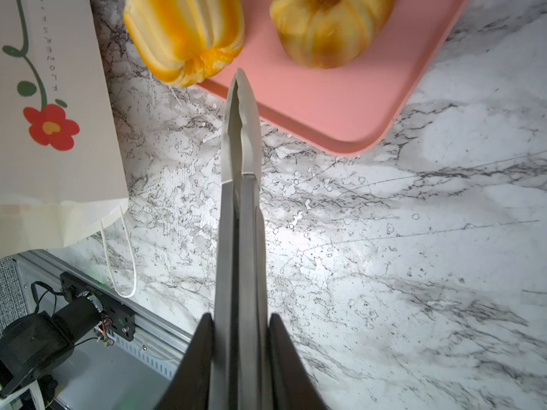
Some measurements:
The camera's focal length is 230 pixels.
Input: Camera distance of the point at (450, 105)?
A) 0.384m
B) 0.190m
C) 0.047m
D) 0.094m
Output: B) 0.190m
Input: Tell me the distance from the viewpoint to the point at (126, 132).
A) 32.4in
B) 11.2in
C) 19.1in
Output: B) 11.2in
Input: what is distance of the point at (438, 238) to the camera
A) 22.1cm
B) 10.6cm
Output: A) 22.1cm
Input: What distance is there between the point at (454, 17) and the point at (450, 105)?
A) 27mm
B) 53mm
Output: B) 53mm
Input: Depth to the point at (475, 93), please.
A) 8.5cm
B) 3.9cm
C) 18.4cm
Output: C) 18.4cm
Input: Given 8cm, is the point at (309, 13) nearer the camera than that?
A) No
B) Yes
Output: A) No
